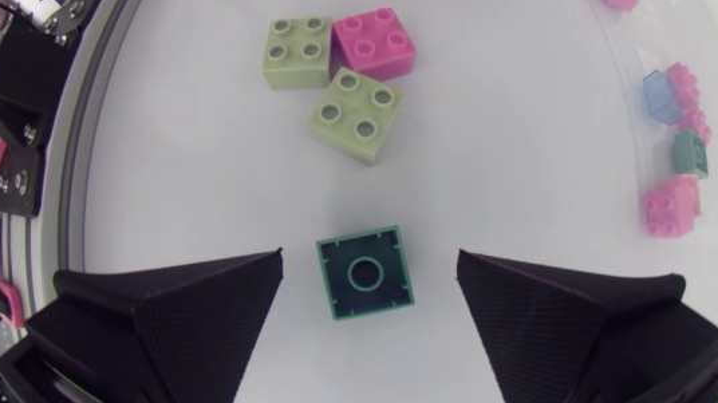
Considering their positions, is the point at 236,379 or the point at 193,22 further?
the point at 193,22

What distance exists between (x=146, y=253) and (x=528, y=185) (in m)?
0.204

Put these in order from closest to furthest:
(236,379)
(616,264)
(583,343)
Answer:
(583,343) → (236,379) → (616,264)

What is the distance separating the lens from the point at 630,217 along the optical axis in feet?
0.443

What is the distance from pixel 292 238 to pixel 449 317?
3.18 inches

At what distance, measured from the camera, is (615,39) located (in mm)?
150

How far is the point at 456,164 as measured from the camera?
0.456 ft

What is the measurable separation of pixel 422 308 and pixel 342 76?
10.8 centimetres

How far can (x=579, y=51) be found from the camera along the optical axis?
0.486 ft

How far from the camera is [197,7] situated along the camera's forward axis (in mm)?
152

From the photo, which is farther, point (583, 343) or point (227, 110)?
point (227, 110)

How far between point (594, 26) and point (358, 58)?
0.640 feet

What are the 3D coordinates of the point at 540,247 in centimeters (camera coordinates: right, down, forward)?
(9.1, 2.5, 13.4)

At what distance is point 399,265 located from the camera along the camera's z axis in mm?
114

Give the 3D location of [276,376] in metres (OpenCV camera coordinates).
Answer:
(-0.041, 0.086, 0.127)

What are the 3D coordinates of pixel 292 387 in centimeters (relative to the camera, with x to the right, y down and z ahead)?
(-3.3, 9.1, 12.7)

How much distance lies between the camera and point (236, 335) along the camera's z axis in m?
0.075

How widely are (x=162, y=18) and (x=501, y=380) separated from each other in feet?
0.870

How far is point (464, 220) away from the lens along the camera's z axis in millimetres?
136

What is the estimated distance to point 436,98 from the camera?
5.63 inches

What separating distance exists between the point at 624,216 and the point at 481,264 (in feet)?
0.446

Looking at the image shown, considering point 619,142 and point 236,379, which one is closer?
point 236,379

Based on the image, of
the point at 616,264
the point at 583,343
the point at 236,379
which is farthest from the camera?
the point at 616,264
